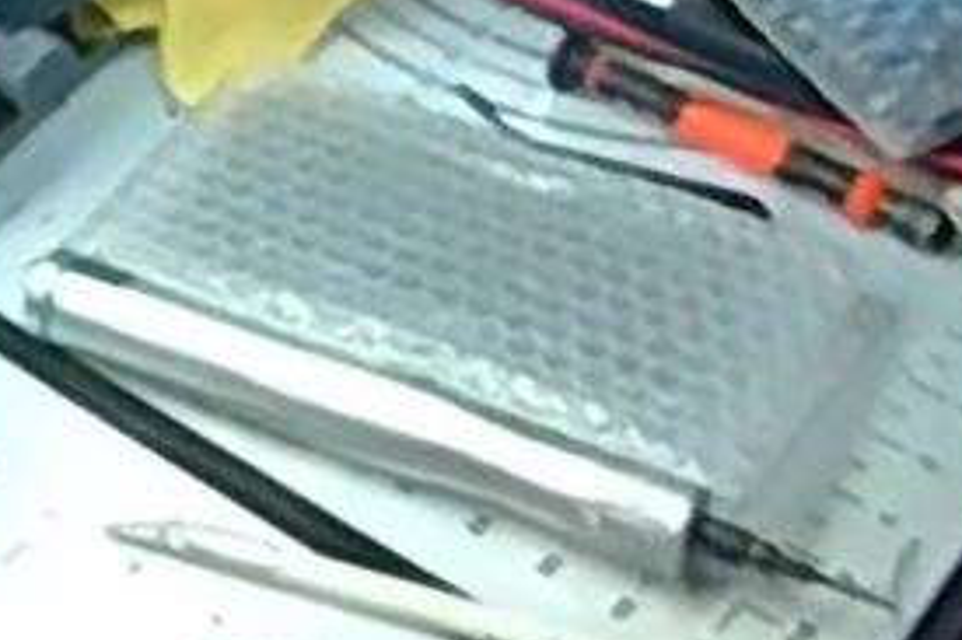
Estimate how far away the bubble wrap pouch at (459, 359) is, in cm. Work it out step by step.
Opposite edges: (125, 174), (857, 444)
True size ≈ 19.1 cm
Size in the image = √((857 − 125)² + (444 − 174)²) = 780 px
Focal length ≈ 2400 px
Depth = focal length × true size ÷ size in the image = 2400 × 19.1 ÷ 780 = 58.8 cm
